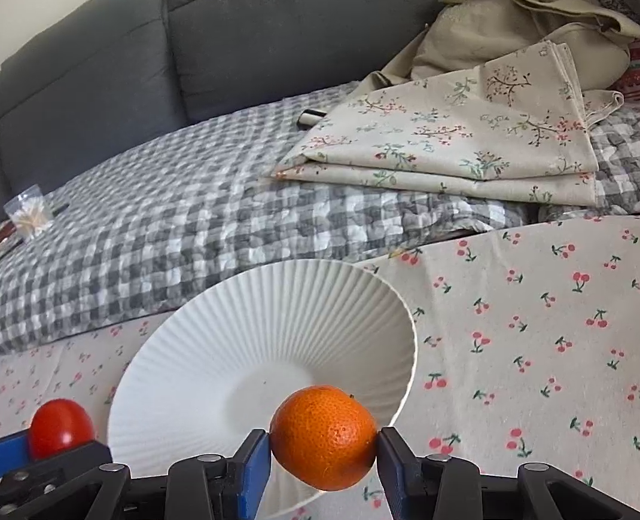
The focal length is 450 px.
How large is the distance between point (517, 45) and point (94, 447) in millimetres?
589

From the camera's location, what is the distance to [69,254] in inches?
19.35

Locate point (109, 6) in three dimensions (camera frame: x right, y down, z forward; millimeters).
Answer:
(-487, -621, 847)

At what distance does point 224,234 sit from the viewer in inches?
16.67

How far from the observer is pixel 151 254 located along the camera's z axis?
0.440 metres

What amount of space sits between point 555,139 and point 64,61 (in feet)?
3.444

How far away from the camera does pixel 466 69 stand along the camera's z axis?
0.528 m

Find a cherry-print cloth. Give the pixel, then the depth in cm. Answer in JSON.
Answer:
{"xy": [593, 367], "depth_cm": 22.5}

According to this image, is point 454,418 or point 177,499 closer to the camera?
point 177,499

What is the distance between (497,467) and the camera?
0.673 feet

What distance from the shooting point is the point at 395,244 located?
36.1 cm

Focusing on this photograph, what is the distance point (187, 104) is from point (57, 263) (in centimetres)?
51.3

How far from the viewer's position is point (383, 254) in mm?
362

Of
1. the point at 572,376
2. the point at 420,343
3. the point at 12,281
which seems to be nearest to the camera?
the point at 572,376

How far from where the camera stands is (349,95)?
655mm

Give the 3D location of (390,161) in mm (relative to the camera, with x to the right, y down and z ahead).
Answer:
(62, -89, 390)

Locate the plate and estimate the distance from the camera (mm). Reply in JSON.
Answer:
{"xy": [264, 325], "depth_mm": 333}

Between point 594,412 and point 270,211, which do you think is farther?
point 270,211

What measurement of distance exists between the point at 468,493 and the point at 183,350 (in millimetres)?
289
